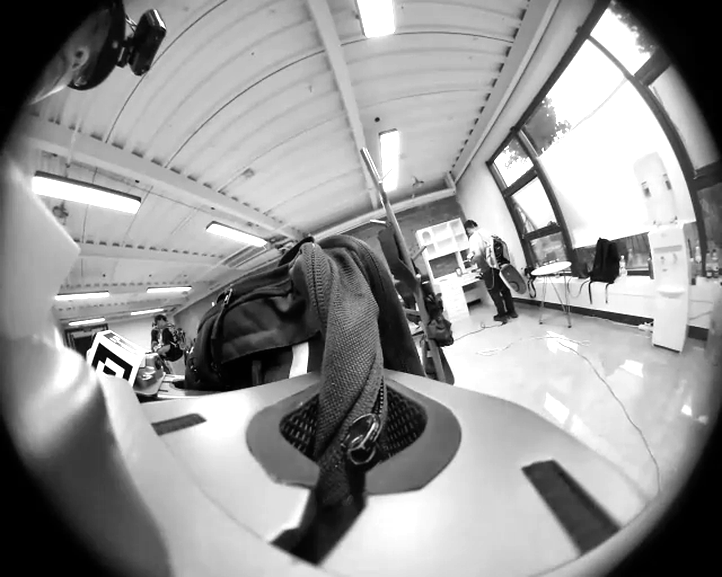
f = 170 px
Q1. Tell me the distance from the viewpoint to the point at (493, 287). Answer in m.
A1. Looks like 2.19 metres.

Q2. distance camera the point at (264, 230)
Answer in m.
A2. Its depth is about 3.09 metres.

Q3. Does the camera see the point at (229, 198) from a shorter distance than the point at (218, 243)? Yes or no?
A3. Yes

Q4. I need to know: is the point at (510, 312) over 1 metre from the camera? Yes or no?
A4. Yes

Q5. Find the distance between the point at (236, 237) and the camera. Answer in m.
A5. Close to 2.29 metres.

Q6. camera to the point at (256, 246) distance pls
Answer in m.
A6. Estimated at 3.46 metres.

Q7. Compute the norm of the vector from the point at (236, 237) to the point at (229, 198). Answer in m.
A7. That's roughly 0.62 metres.

